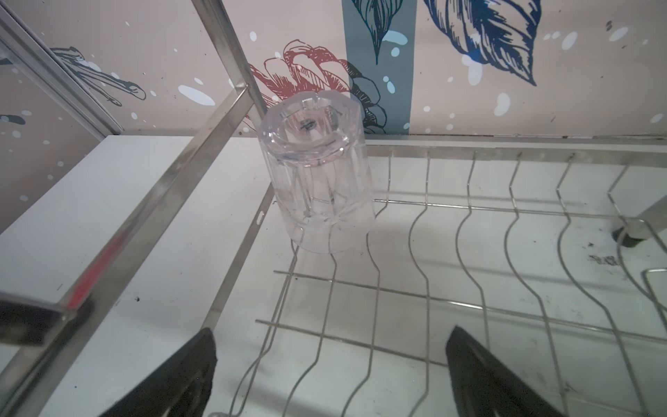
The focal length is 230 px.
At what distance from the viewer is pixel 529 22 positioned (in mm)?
245

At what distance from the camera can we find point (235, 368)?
202 millimetres

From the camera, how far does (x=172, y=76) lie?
0.397 meters

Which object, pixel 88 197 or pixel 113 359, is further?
pixel 88 197

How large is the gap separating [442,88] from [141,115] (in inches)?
22.32

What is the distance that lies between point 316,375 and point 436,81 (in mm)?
337

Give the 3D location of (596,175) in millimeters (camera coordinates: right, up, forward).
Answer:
(282, 30, 249)

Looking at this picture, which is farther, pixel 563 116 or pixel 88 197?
pixel 88 197

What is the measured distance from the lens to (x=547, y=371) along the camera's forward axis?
6.61 inches

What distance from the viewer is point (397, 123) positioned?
1.171 feet

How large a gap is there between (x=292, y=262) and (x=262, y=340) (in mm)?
72

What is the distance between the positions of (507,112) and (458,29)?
12.2cm

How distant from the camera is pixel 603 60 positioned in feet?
0.823

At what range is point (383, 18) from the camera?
0.895ft

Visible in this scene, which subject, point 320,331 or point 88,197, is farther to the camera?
point 88,197

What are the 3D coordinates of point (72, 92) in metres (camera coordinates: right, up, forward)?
(-0.506, 0.204, 0.453)

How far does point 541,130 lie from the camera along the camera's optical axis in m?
0.310

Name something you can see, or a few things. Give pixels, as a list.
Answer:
- inverted glass (317, 188)
